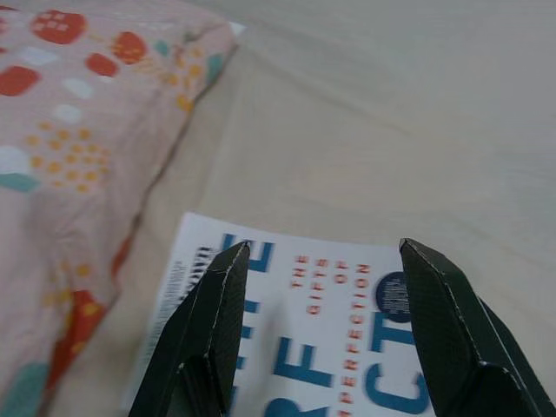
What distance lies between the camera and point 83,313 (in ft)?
0.764

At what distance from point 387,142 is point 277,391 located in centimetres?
28.1

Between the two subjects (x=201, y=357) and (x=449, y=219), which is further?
(x=449, y=219)

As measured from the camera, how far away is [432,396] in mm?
83

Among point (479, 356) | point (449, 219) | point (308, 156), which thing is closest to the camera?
point (479, 356)

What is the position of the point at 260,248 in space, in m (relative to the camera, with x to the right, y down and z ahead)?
(-0.016, 0.029, 0.262)

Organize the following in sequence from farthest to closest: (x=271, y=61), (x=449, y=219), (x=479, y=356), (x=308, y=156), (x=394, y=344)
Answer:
(x=271, y=61) → (x=308, y=156) → (x=449, y=219) → (x=394, y=344) → (x=479, y=356)

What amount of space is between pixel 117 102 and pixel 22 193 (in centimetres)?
11.3

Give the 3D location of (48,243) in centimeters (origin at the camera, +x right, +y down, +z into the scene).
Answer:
(-13.6, 1.9, 20.4)

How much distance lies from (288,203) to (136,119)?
15.3 centimetres

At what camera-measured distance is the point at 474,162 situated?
0.364 m

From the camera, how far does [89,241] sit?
23.1 cm

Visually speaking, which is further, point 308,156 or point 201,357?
point 308,156

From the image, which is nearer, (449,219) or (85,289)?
(85,289)

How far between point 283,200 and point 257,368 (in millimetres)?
163

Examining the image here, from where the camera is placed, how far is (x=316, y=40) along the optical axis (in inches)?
20.97

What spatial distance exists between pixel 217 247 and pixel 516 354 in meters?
0.216

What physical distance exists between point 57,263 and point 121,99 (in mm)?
144

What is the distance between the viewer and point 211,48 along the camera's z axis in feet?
1.412

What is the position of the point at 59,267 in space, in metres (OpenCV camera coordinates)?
(-0.133, 0.034, 0.209)

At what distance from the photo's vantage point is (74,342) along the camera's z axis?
0.231m

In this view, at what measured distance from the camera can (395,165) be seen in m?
0.368

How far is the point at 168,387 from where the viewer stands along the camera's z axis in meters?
0.063
